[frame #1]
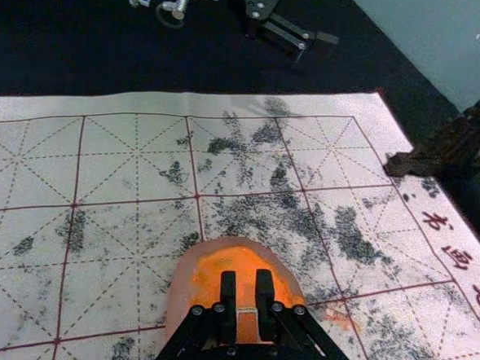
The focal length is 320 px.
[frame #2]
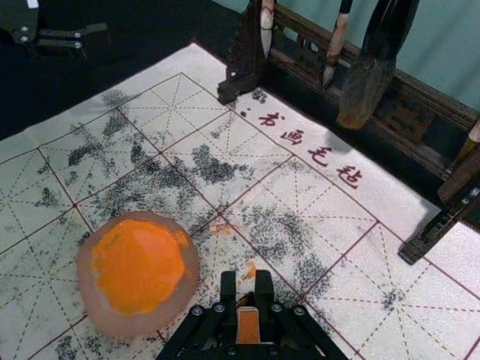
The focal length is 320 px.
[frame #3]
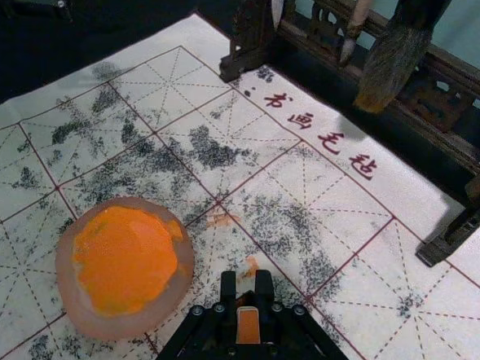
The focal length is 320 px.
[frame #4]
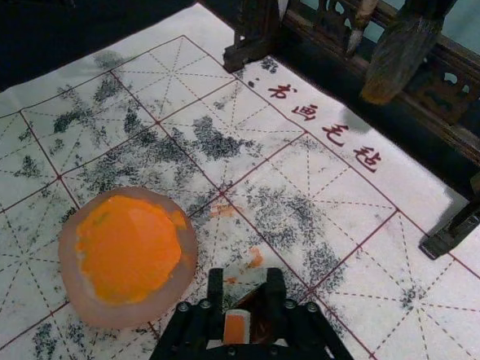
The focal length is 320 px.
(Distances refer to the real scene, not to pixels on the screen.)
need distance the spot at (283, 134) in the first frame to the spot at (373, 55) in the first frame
24.1 centimetres
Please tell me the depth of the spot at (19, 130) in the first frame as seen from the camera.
28.4 centimetres
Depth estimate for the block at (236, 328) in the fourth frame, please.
13.1 centimetres
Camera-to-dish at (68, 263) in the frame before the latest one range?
22.2 centimetres
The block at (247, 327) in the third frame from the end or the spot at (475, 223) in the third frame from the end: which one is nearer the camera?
the block at (247, 327) in the third frame from the end
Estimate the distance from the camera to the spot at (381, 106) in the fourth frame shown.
31.1 centimetres
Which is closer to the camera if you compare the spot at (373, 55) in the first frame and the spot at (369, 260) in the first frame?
the spot at (369, 260) in the first frame
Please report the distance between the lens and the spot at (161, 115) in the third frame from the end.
37.1 centimetres
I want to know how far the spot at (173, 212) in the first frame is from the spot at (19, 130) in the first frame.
16.5 centimetres
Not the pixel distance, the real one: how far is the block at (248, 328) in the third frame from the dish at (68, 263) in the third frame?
15.3 centimetres
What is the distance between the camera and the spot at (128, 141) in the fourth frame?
29.0 centimetres
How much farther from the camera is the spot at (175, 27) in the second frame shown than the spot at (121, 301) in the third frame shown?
27.6 centimetres
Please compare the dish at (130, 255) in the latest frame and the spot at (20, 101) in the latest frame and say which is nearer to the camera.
the dish at (130, 255) in the latest frame
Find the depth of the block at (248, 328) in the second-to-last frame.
13.4 centimetres
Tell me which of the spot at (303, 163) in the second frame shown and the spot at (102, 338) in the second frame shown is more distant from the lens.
the spot at (303, 163) in the second frame shown
